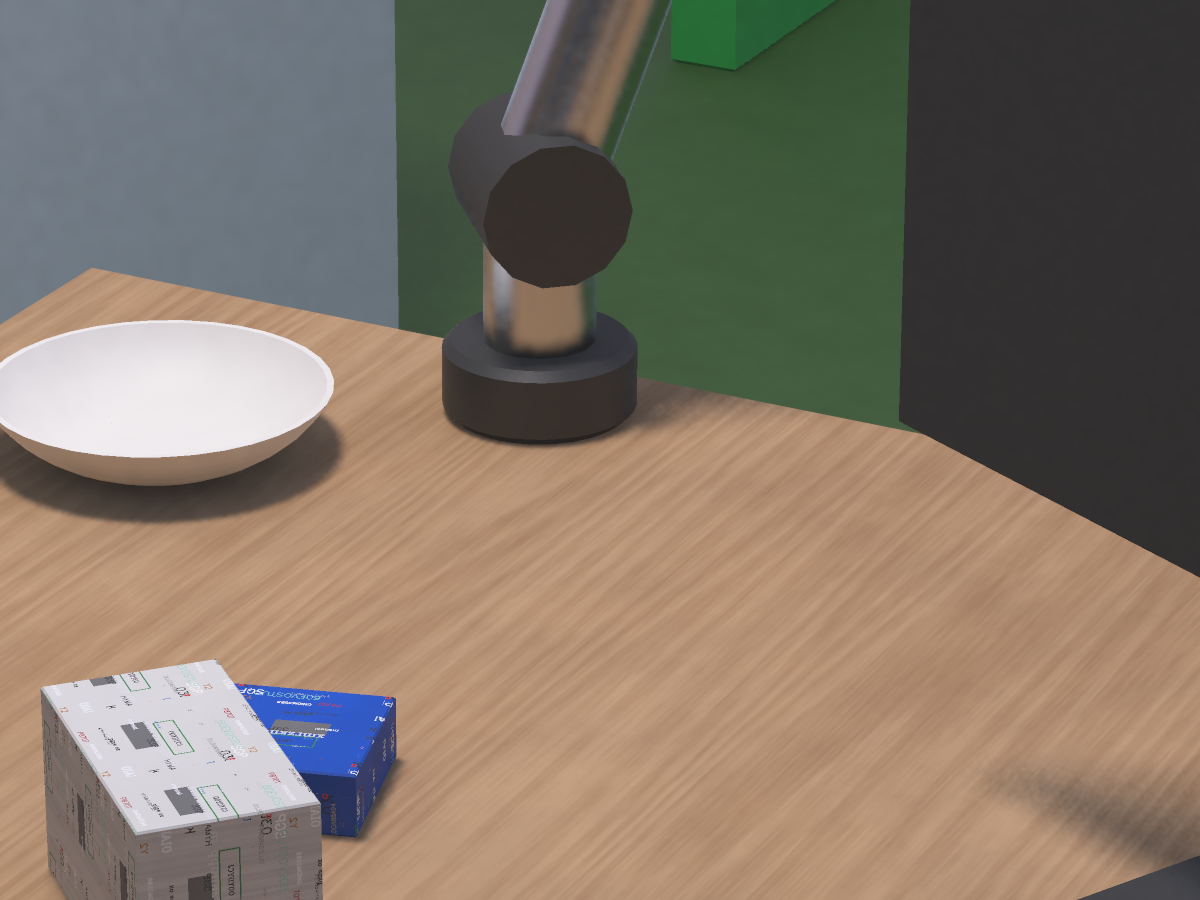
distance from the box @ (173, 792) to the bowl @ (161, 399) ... 0.52 meters
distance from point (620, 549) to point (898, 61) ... 2.60 meters
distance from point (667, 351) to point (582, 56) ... 1.89 meters
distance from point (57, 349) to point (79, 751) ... 0.49 meters
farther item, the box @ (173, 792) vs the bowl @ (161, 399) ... the bowl
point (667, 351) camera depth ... 4.21 meters
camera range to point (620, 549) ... 2.27 meters
